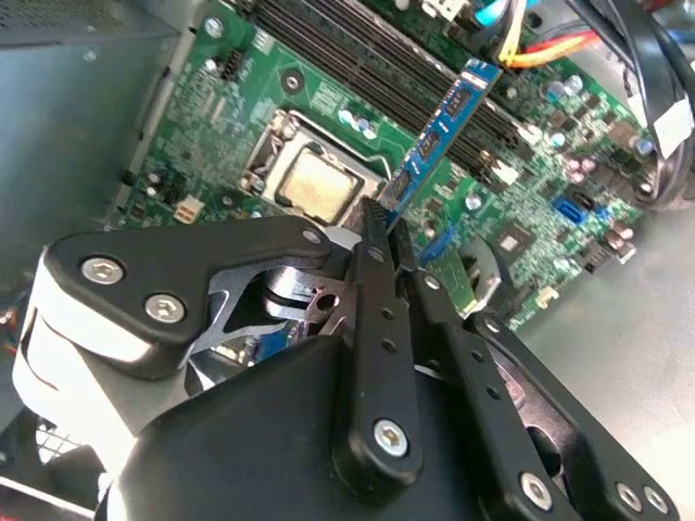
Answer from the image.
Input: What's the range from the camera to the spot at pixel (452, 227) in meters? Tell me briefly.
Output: Somewhere near 0.231 metres.
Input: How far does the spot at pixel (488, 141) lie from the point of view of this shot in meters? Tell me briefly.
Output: I'd say 0.215 metres.
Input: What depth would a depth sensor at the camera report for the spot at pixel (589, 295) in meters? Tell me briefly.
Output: Maybe 0.242 metres.
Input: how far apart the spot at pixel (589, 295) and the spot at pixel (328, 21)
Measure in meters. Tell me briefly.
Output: My estimate is 0.201 metres.
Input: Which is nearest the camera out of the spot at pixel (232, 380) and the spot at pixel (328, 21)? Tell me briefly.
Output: Should be the spot at pixel (232, 380).
